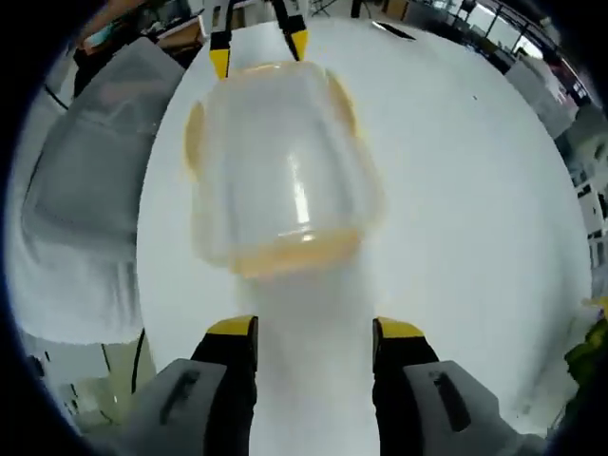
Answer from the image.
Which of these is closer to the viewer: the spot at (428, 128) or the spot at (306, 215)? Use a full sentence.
Of the spot at (428, 128) and the spot at (306, 215), the lower depth value goes to the spot at (306, 215).
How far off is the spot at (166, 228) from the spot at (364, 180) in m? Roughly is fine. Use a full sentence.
Taking depth into account, the spot at (364, 180) and the spot at (166, 228) are 0.21 m apart.
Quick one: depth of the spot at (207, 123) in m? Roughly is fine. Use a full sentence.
The image puts the spot at (207, 123) at a depth of 0.21 m.
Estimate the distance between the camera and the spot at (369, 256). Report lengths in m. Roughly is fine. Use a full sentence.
The spot at (369, 256) has a depth from the camera of 0.16 m.
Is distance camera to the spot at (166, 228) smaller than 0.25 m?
Yes
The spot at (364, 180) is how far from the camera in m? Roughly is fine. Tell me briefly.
The depth of the spot at (364, 180) is 0.18 m.
